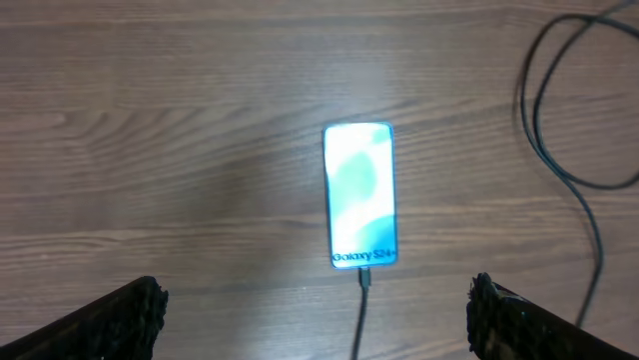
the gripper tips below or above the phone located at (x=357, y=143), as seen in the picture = below
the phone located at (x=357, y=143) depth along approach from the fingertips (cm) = 26.4
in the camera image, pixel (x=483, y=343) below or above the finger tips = below
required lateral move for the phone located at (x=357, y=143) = right
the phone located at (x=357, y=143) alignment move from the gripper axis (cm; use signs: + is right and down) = (4.1, 4.7)
